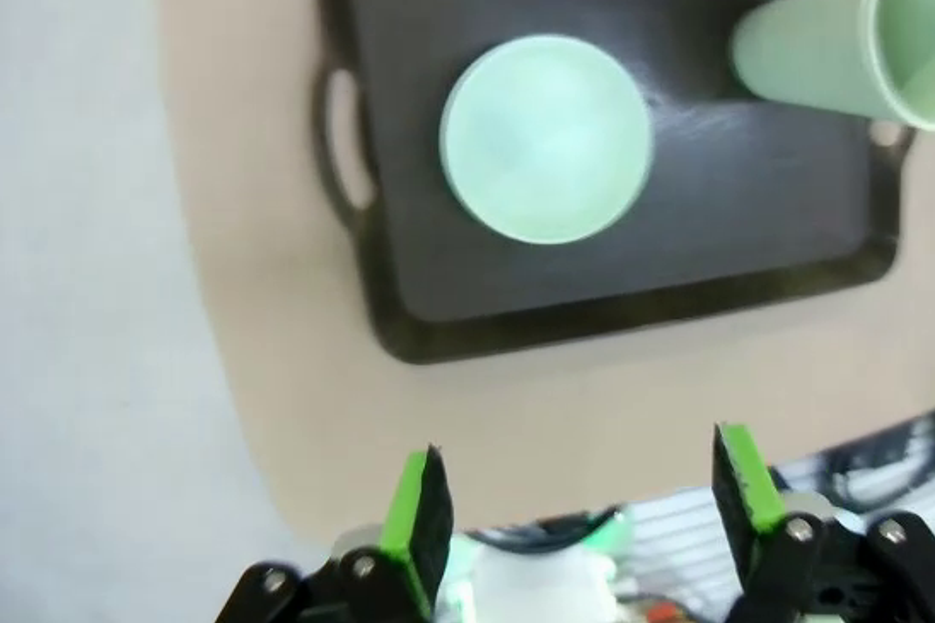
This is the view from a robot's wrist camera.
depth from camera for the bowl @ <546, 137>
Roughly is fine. 360 millimetres
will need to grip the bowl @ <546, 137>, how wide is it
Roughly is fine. 132 millimetres
